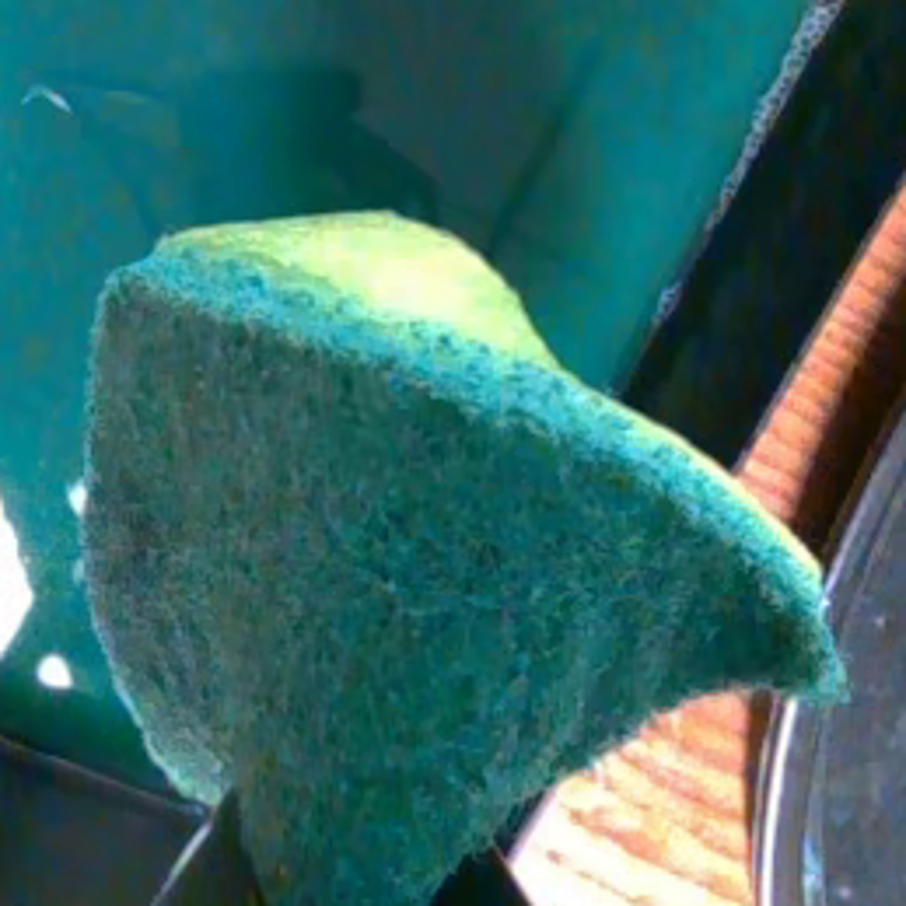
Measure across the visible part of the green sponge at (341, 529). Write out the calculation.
True size ≈ 4.7 cm
Edge pixels: (136, 268), (545, 788)
Apparent size = √((545 − 136)² + (788 − 268)²) = 662 px
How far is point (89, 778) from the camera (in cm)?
21.3
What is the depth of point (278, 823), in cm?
7.6
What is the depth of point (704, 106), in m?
0.186
